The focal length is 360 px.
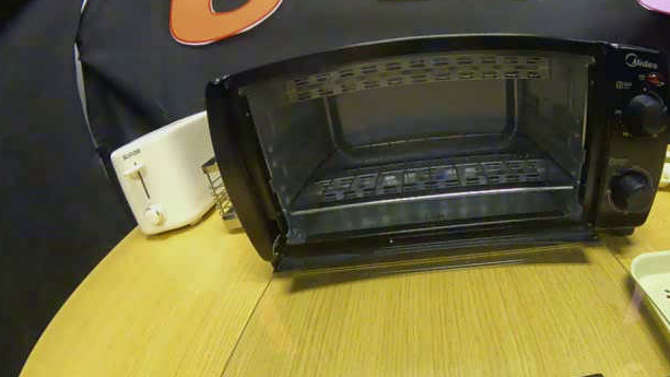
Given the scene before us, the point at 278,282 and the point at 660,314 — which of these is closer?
the point at 660,314

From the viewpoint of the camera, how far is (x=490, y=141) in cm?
36.7

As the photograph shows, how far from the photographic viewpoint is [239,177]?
0.817 feet

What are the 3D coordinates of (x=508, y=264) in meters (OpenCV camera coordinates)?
(0.126, 0.061, 0.226)

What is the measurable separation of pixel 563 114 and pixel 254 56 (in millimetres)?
552

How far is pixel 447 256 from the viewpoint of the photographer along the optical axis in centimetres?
24.3

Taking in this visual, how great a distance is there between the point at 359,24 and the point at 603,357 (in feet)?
2.106

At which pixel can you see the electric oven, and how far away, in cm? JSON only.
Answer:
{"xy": [436, 144], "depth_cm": 38.3}

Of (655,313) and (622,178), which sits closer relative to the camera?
(655,313)

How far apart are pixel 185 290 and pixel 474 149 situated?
343 millimetres

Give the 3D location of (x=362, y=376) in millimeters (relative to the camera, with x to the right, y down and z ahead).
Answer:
(10, 118, 170)

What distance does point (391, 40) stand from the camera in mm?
191

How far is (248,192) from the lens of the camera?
0.254 m

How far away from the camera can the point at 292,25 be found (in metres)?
0.585

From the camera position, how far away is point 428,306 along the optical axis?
0.210 meters

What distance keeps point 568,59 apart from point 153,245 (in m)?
0.509

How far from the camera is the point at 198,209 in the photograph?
449 mm

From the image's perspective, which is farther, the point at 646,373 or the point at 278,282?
the point at 278,282
